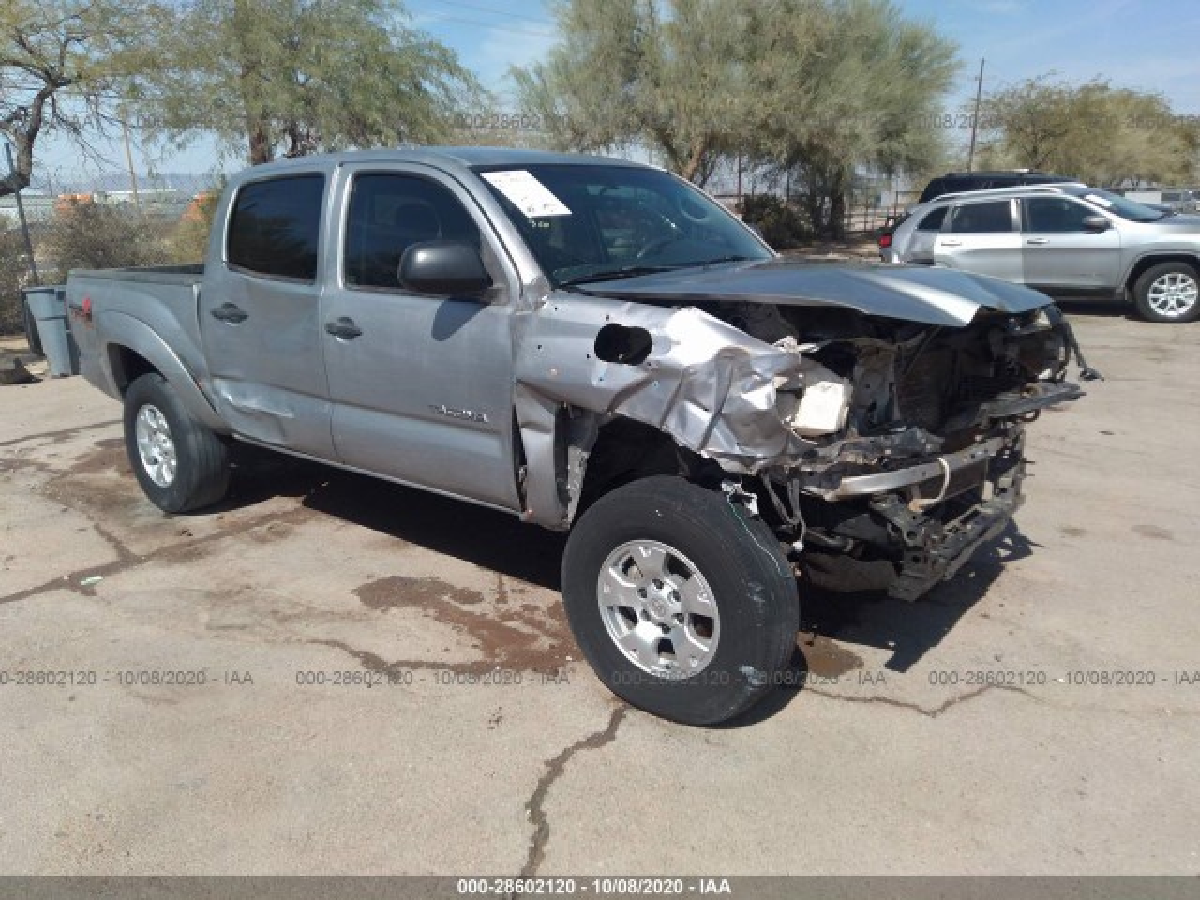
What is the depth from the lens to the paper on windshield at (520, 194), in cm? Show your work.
Edge pixels: (480, 174), (571, 213)
Physical span across the view ~ 41.3 cm
Span in pixels = sqrt((571 - 480)**2 + (213 - 174)**2) = 99 px
Focal length ~ 940 px
Depth = focal length * physical span / span in pixels = 940 * 41.3 / 99 = 392.1 cm
